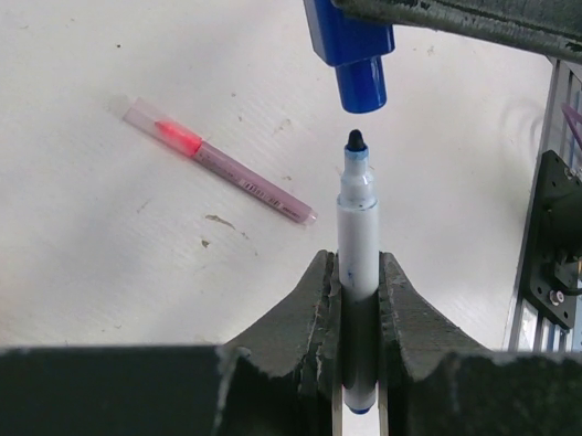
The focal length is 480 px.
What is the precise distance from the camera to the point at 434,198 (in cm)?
37.6

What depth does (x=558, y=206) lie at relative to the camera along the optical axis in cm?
43.0

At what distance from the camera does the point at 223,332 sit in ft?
0.841

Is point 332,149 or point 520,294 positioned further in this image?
point 520,294

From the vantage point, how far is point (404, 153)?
0.376m

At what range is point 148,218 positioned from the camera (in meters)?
0.258

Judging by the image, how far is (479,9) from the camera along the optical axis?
83mm

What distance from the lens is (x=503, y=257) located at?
0.397 meters

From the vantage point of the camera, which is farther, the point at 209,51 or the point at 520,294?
the point at 520,294

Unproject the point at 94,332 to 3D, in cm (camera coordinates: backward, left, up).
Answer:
(-22.9, 8.5, -5.1)

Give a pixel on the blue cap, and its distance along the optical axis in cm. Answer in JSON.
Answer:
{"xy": [347, 41], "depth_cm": 8.2}

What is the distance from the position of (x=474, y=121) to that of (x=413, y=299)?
392 mm

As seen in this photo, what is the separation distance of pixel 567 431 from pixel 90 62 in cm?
28.8

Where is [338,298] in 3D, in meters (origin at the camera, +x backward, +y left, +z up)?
(-0.109, -0.011, -0.018)

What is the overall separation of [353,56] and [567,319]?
1.381ft

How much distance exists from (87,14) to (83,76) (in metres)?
0.041

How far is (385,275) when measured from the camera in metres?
0.120

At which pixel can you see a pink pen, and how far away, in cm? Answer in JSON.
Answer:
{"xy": [219, 162], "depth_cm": 28.0}

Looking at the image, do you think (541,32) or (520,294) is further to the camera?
(520,294)

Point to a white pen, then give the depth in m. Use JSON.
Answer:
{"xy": [358, 212], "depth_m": 0.099}
